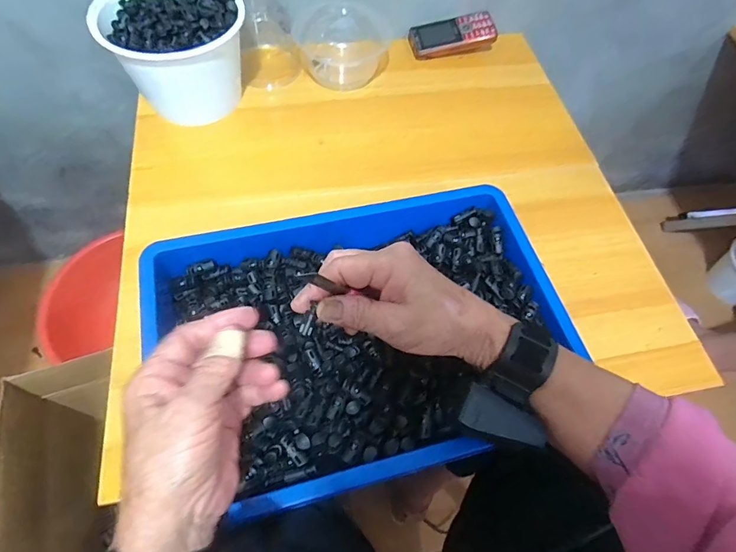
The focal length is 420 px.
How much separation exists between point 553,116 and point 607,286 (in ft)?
0.864

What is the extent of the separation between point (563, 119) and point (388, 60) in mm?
274

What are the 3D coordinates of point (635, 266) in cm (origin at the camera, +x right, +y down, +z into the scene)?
(31.5, -1.1, 50.0)

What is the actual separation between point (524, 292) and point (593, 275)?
14.4 cm

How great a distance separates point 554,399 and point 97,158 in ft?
2.815

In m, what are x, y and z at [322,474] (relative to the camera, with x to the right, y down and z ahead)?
(-0.034, 0.147, 0.315)

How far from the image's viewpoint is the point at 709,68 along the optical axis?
2.920ft

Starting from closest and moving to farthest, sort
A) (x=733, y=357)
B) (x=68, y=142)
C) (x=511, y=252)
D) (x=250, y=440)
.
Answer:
(x=250, y=440) < (x=511, y=252) < (x=68, y=142) < (x=733, y=357)

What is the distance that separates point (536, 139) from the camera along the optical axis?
58.4 centimetres

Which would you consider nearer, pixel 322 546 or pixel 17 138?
pixel 322 546

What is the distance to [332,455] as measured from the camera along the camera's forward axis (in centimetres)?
32.5

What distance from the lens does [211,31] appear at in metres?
0.497

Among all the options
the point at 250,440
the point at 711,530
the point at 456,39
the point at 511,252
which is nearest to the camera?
the point at 711,530

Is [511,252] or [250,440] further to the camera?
[511,252]

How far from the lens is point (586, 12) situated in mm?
763

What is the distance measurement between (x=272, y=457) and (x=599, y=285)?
396 mm

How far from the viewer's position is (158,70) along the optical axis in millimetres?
512

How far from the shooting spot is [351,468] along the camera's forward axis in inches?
12.53

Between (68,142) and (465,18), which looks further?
(68,142)

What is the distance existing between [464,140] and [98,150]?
65.2 centimetres

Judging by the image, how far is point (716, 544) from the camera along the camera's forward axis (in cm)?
25.4

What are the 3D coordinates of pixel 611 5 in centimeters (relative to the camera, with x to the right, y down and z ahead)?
(44.2, -49.0, 76.9)

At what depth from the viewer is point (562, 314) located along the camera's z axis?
390 mm
